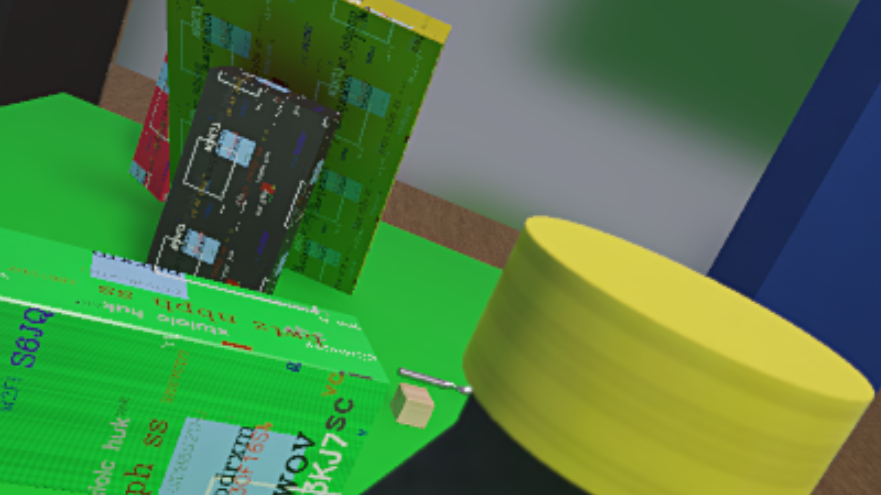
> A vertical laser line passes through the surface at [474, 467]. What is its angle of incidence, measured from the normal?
90 deg.
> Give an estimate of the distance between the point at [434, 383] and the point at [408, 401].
0.071 m.
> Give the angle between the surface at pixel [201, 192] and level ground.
90 deg.
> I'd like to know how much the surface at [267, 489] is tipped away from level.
90 deg.
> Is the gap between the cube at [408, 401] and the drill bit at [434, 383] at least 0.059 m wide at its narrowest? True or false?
False.
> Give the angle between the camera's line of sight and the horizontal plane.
14 deg.
